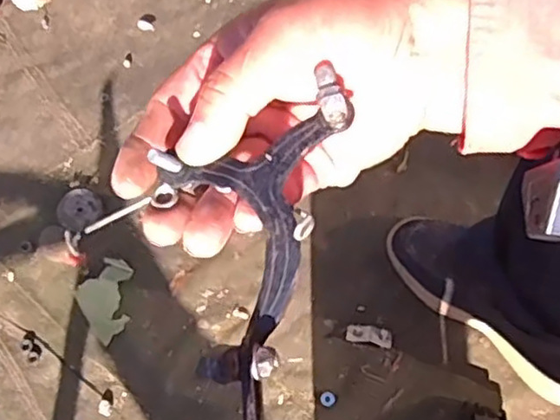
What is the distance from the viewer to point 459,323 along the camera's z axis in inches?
30.12

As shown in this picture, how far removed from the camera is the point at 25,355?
30.96 inches

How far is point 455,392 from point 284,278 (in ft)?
1.791

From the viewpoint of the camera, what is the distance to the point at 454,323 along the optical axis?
2.514ft

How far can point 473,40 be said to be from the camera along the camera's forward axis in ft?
0.895

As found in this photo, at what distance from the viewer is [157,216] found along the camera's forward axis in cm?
26.5

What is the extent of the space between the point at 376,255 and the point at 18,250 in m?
0.448

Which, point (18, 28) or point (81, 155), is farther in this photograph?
point (18, 28)

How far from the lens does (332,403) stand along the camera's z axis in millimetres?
744

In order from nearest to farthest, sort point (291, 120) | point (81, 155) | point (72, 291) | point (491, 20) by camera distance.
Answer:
point (491, 20)
point (291, 120)
point (72, 291)
point (81, 155)

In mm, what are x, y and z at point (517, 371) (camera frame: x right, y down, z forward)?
(257, 175, 737)

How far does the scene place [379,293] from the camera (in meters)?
0.798

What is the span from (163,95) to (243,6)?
76.2 cm

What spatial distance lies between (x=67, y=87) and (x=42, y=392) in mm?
429

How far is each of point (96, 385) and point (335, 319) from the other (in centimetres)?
28.7

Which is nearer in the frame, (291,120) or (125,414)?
(291,120)

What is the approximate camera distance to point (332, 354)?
77.1 centimetres

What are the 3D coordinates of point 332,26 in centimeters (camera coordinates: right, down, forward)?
(2.0, -6.9, 25.7)

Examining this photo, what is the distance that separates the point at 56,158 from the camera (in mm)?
907

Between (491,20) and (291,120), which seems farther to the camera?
(291,120)

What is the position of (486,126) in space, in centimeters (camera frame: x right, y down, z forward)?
(8.5, -3.4, 28.4)

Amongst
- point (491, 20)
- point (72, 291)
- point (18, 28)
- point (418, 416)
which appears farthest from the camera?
point (18, 28)

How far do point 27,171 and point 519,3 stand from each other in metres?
0.767
